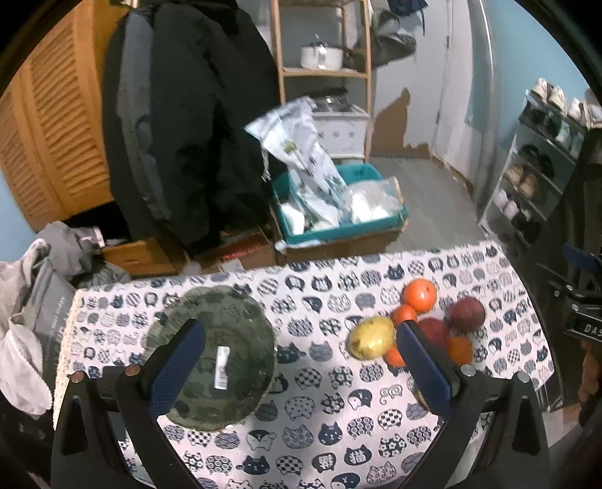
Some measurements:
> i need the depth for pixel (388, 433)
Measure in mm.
Close to 246 millimeters.
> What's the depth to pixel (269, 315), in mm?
Roughly 375 millimeters.
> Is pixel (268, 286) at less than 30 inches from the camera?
yes
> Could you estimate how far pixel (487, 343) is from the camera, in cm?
Maybe 32.3 centimeters.
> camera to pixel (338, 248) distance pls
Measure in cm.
Somewhere near 60.7 centimeters.
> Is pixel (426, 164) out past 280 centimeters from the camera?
no
